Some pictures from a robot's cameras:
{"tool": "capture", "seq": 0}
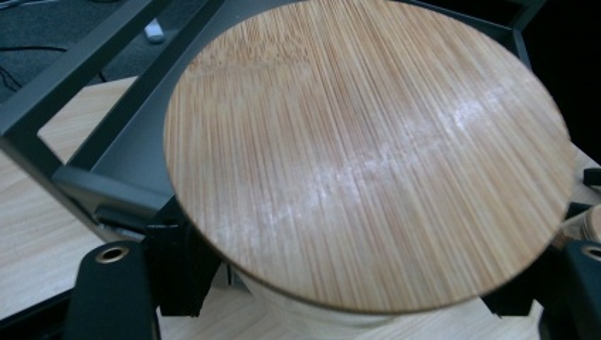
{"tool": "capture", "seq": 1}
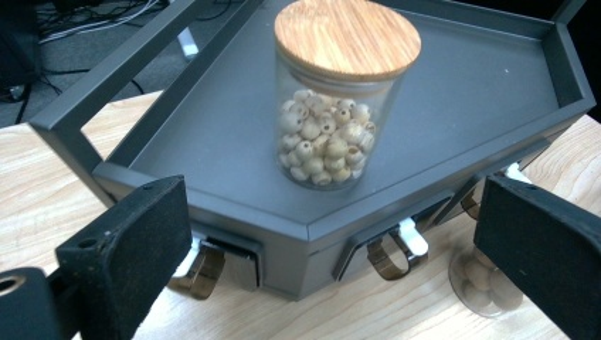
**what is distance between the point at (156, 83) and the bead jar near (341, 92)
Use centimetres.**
164.9 centimeters

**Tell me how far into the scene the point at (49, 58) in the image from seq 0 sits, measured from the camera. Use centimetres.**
134.1 centimeters

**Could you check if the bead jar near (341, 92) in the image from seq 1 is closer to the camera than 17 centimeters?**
yes

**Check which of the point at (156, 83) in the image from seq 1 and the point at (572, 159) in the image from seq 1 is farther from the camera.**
the point at (156, 83) in the image from seq 1

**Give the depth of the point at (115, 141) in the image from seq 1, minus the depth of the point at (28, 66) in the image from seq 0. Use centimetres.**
-95.6 centimeters

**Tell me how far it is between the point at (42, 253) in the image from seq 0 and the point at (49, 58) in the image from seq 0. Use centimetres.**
151.4 centimeters

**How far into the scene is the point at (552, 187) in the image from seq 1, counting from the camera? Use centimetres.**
35.5 centimeters

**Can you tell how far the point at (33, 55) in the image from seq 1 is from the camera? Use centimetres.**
133.7 centimeters

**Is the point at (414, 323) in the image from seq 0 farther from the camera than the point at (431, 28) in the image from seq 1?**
no

